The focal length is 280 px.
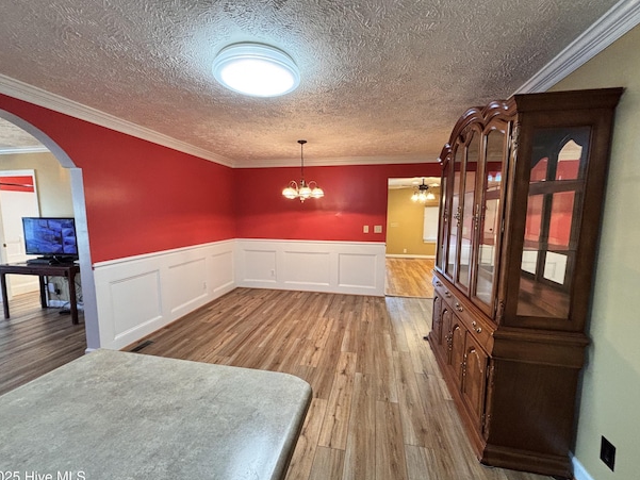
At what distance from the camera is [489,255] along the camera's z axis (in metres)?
1.79

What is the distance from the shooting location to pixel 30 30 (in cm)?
145

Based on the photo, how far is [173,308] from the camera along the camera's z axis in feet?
12.3

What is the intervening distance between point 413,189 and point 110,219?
7.88 metres

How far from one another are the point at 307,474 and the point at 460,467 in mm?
905

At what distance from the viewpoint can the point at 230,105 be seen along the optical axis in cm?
245

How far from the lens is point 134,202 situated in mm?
3138

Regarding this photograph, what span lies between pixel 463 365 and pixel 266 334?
2.16 metres

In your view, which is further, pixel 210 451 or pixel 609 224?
pixel 609 224

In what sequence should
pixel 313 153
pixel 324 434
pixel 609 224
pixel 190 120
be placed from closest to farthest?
pixel 609 224
pixel 324 434
pixel 190 120
pixel 313 153

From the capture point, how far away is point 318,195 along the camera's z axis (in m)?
4.18

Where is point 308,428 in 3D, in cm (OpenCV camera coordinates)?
(-8, 131, 189)

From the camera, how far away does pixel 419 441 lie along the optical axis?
5.93 feet

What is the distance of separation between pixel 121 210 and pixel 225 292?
2440mm

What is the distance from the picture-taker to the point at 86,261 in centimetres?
268

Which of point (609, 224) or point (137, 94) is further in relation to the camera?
point (137, 94)

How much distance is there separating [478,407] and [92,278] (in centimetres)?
345

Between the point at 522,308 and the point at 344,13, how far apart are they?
1824 millimetres

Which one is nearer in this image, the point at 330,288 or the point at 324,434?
the point at 324,434

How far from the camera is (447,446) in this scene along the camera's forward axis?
5.80 ft

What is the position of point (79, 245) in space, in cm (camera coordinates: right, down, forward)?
(-232, 5, 265)

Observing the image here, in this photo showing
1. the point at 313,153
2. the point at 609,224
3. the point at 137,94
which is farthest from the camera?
the point at 313,153

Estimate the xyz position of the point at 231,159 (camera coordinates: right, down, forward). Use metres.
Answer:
(-1.59, -1.45, 4.99)
